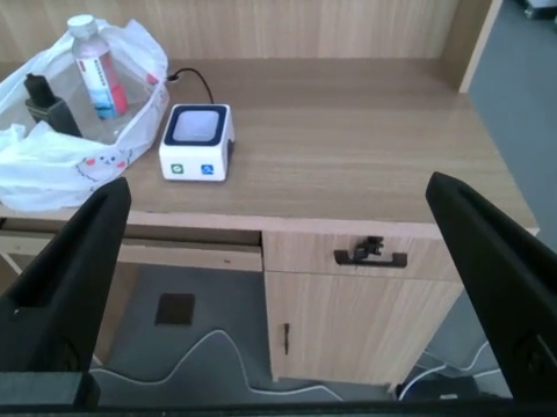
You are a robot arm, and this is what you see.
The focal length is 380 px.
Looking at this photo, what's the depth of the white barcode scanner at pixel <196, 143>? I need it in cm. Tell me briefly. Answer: Close to 52.5 centimeters.
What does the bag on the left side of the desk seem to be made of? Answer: It seems to be made of thin plastic.
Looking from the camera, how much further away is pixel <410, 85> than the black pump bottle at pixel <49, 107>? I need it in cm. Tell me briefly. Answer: Something like 21.1 centimeters.
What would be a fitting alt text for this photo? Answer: A robot gripper's view of a wood-look desk holding a small boxy device and a bag with bottles in it.
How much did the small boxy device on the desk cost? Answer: The photo doesn't show its price, so I can't tell.
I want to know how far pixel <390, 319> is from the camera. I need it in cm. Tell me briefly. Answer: 73.0 centimeters or so.
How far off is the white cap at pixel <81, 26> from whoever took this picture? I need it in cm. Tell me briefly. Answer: Approximately 51.1 centimeters.
